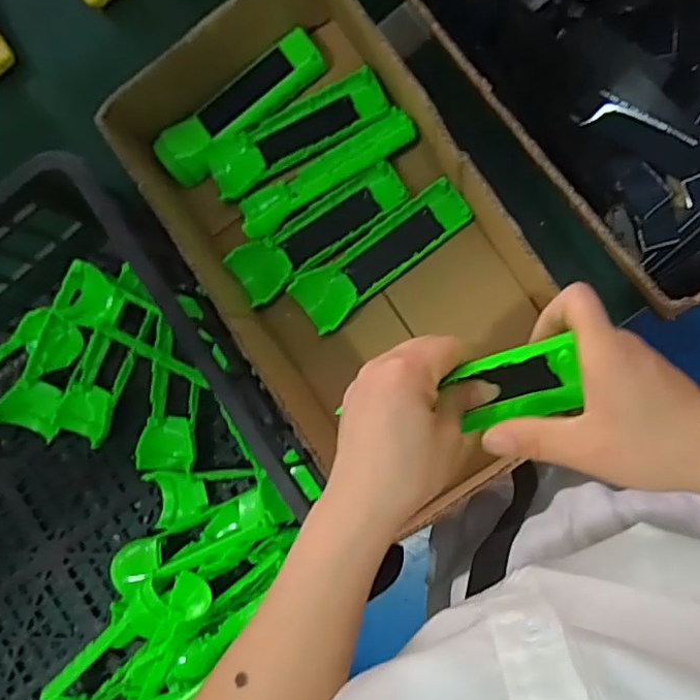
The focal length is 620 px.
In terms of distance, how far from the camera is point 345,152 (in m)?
0.57

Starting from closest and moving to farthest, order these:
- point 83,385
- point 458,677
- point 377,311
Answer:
point 458,677 → point 377,311 → point 83,385

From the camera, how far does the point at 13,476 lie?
64.6 centimetres

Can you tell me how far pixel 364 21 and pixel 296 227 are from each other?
16.8cm

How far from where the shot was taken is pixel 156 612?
0.54m

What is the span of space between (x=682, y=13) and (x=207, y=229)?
0.44 meters

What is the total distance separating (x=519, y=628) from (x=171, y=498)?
426 millimetres

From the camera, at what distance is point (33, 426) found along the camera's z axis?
62.8cm

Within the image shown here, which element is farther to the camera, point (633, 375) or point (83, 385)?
point (83, 385)

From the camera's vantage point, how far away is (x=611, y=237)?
1.396 feet

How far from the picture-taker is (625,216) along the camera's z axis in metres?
0.49

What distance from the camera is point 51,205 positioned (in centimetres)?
53.1

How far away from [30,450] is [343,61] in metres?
0.47

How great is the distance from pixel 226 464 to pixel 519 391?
1.076 feet

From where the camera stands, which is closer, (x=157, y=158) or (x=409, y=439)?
(x=409, y=439)

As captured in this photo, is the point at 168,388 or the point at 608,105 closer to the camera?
the point at 608,105

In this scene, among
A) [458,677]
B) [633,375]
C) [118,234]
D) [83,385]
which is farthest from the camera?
[83,385]

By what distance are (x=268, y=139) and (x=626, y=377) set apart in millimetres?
421

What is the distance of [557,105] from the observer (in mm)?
495

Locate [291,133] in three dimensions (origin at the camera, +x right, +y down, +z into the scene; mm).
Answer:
(-45, -192, 592)

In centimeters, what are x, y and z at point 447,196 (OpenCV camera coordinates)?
(8.8, -13.0, 53.5)

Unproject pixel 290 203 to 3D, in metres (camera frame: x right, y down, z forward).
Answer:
(-0.044, -0.121, 0.551)

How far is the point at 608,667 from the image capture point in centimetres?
19.5
